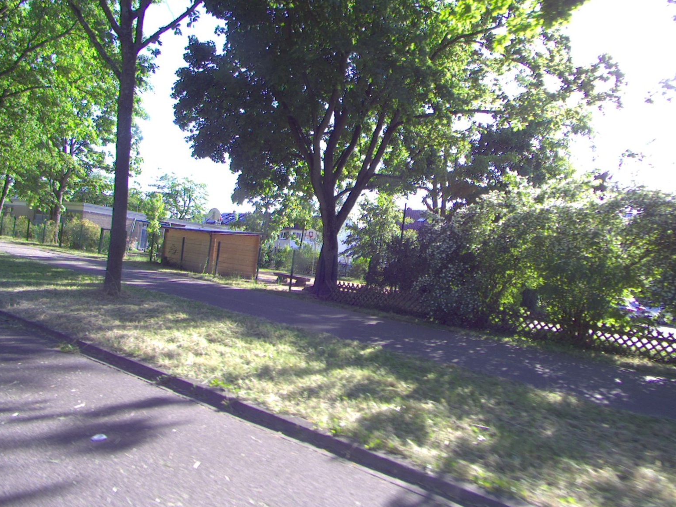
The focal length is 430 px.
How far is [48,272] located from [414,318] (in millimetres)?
10791

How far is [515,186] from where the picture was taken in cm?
1147

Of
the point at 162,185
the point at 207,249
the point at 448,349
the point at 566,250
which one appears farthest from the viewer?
the point at 162,185

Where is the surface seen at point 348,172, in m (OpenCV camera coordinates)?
(0.58, -4.25, 23.95)

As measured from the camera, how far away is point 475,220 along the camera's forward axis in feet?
37.9

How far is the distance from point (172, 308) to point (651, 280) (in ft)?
36.9

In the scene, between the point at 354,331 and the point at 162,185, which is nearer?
the point at 354,331

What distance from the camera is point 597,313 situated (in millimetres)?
9317

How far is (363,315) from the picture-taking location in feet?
38.9

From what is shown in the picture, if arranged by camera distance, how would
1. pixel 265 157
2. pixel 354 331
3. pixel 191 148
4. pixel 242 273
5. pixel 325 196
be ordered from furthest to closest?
1. pixel 242 273
2. pixel 265 157
3. pixel 325 196
4. pixel 191 148
5. pixel 354 331

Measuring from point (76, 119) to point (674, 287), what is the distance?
2262cm

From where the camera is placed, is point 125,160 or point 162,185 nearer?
point 125,160

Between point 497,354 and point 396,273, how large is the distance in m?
8.34

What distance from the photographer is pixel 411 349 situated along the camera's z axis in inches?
310

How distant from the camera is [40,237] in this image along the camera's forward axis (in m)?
30.7

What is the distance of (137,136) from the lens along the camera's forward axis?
3561 centimetres

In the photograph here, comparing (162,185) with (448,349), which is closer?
(448,349)

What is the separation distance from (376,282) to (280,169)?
738cm

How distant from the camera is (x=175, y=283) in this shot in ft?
47.1

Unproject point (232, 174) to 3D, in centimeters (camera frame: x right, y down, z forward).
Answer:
(-503, -360, 2084)

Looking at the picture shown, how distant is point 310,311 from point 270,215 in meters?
43.6

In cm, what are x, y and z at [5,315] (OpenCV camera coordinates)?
(-532, 96, 706)

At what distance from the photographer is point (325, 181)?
17137 millimetres
